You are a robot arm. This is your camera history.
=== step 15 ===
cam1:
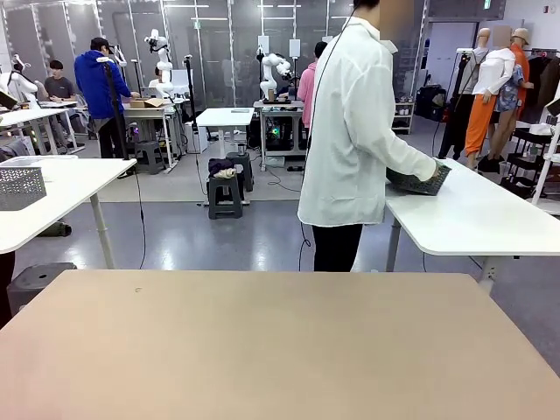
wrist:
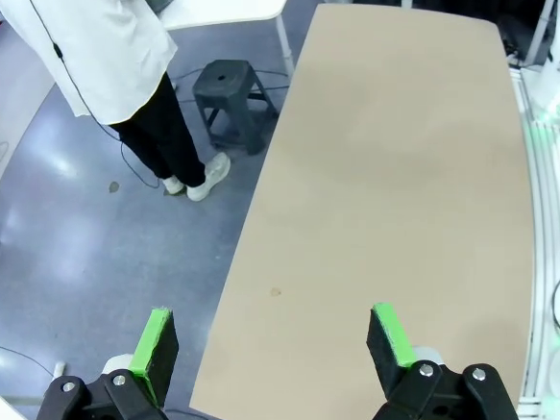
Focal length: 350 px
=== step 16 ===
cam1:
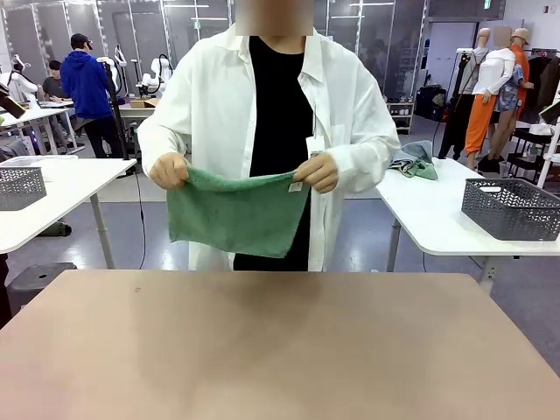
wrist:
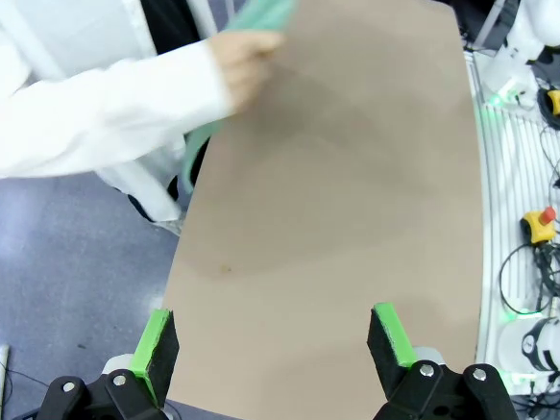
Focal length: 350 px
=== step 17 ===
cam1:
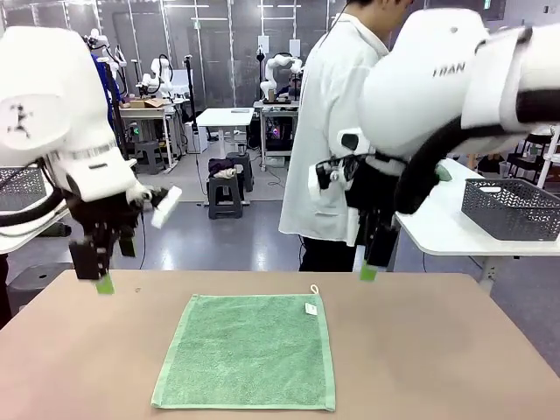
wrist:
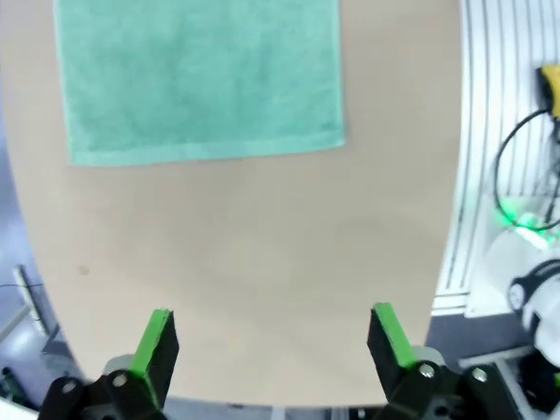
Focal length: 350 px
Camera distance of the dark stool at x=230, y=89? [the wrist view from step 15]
approx. 1.57 m
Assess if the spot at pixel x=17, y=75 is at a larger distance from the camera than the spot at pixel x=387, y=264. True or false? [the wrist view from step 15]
true
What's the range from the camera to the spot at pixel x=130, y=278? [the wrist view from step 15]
approx. 1.72 m
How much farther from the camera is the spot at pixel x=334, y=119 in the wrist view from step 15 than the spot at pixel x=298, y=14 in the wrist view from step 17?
0.47 m
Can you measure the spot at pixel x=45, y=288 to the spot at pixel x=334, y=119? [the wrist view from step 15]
approx. 2.02 m
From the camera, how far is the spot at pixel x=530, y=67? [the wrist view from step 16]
approx. 0.86 m
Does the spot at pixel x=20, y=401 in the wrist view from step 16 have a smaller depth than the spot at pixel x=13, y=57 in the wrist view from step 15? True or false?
true
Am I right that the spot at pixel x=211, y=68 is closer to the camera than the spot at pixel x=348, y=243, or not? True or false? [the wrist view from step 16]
true
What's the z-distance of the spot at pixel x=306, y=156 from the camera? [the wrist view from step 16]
approx. 0.70 m
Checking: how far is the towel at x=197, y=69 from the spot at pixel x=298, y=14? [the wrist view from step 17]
approx. 0.12 m
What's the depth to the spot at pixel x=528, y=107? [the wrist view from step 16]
approx. 0.89 m
